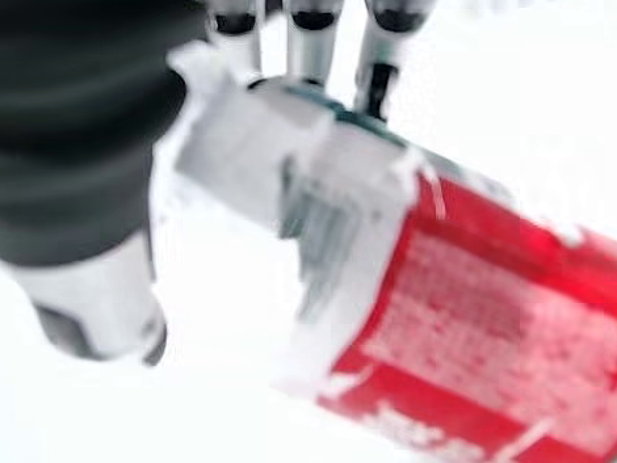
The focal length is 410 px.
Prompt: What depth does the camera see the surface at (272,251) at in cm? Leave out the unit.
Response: 9.4

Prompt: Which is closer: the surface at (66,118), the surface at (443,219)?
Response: surface at (66,118)

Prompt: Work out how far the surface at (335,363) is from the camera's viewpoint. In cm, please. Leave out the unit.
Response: 10.4

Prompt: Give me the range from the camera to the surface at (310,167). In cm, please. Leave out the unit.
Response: 9.5

